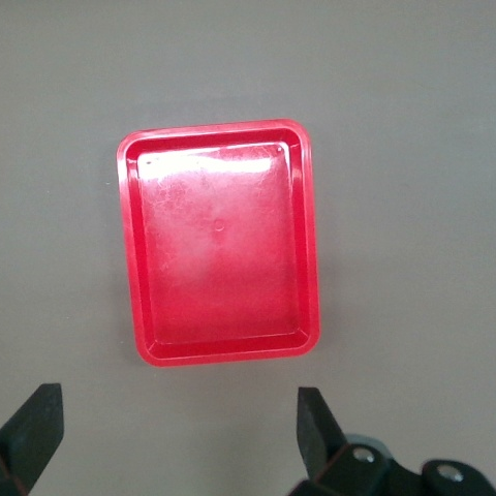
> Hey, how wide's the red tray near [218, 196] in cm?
The breadth of the red tray near [218, 196] is about 26.2 centimeters.
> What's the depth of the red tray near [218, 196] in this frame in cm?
Along the camera's viewing axis, the red tray near [218, 196] is 57.4 centimeters out.
